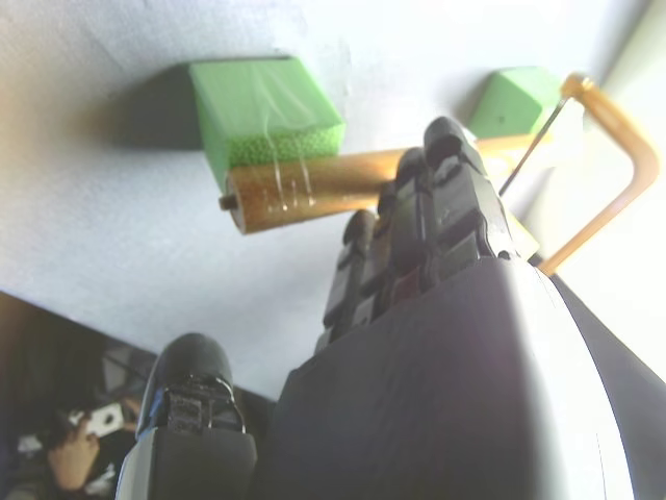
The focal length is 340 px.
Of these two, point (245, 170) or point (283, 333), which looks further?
point (283, 333)

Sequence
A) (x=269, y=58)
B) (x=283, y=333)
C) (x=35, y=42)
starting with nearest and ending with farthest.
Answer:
(x=35, y=42) < (x=269, y=58) < (x=283, y=333)

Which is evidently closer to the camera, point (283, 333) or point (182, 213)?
point (182, 213)

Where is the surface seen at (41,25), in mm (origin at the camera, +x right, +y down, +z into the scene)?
(-129, -98, 135)

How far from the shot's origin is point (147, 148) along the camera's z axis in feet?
0.654

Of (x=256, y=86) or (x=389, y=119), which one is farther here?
(x=389, y=119)

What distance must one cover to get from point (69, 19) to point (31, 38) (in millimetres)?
17

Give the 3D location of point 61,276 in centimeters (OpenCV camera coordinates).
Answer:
(-21.0, 0.7, 24.2)

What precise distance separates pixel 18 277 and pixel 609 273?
2.314 ft

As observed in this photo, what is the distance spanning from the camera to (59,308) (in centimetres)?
26.4

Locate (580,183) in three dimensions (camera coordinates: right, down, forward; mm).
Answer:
(340, -125, 519)

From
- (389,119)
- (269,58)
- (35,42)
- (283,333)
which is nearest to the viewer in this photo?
(35,42)

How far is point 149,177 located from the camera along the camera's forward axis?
0.215 m

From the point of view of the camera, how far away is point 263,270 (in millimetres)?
363

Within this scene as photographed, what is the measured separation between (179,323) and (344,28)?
31.1cm

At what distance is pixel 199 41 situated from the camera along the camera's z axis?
169 millimetres

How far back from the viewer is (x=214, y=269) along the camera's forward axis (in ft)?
1.050

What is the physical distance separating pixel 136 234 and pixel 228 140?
15.4 cm

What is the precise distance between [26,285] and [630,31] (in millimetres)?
600

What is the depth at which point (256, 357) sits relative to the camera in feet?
1.769

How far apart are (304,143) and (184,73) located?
8.3 cm

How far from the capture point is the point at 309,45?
199mm

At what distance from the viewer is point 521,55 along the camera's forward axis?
11.85 inches
